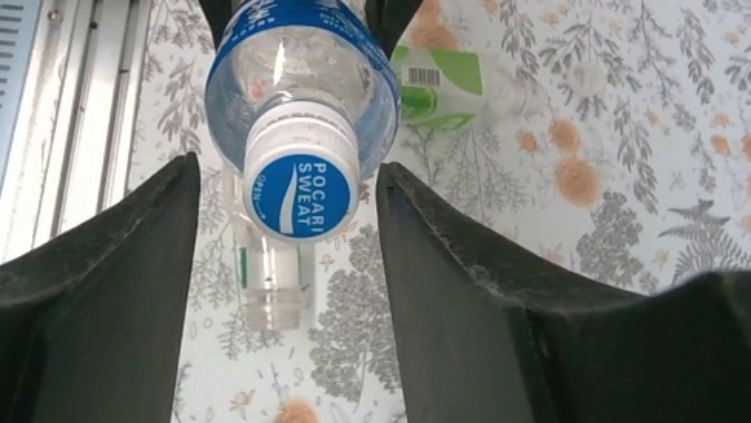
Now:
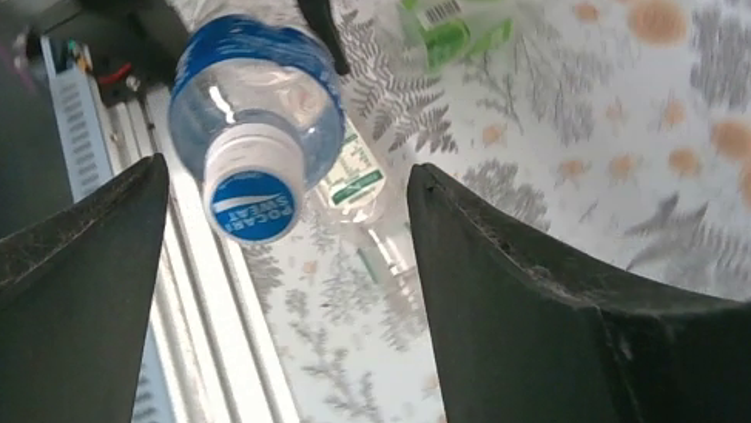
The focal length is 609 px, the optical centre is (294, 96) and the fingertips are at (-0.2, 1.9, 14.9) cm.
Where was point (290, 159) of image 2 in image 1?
[355, 162]
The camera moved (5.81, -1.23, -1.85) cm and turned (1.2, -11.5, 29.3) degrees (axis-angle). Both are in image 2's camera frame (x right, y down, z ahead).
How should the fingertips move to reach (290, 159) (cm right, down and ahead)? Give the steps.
Match in image 1: (355, 162)
Lens distortion: small
Without the rotation = (355, 162) rotated by (-1.2, 11.5, -29.3) degrees = (507, 106)
Parallax in x = 507 − 290 = 217 px
Pixels from centre = 507 − 294 = 213 px
Depth = (focal length × move right − pixels from centre × move ahead) / parallax = (609 × 5.81 − 213 × (-1.85)) / 217 = (3538.29 − (-394.05)) / 217 = 3932.34 / 217 = 18.1 cm
Right of the camera = (x − centre x) × depth / focal length = (290 − 294) × 18.1 / 609 = -0.1 cm
Down from the camera = (y − centre y) × depth / focal length = (159 − 96) × 18.1 / 609 = 1.9 cm
From the fingertips = (right, down, depth) − fingertips = (-0.1, 1.9, 18.1) − (-0.2, 1.9, 14.9) = (0.1, 0.0, 3.2) cm
Is that point where the fingertips would close? no
